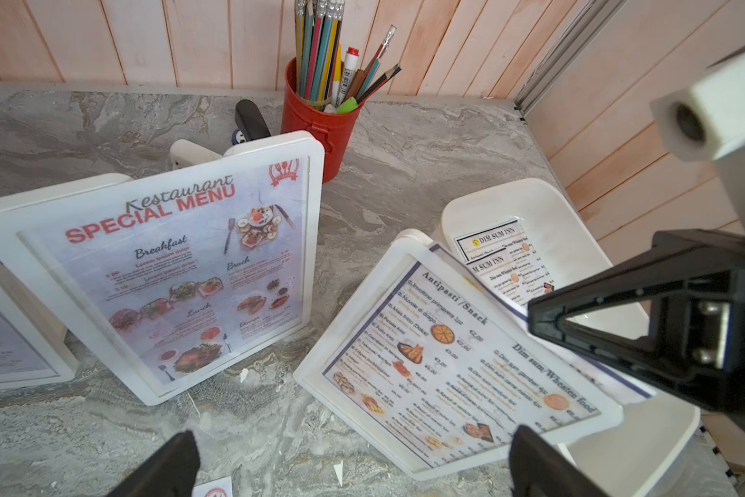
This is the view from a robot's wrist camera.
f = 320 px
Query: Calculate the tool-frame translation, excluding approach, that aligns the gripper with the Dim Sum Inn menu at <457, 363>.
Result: Right 0.071 metres and down 0.067 metres
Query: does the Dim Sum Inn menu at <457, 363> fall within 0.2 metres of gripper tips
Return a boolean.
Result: True
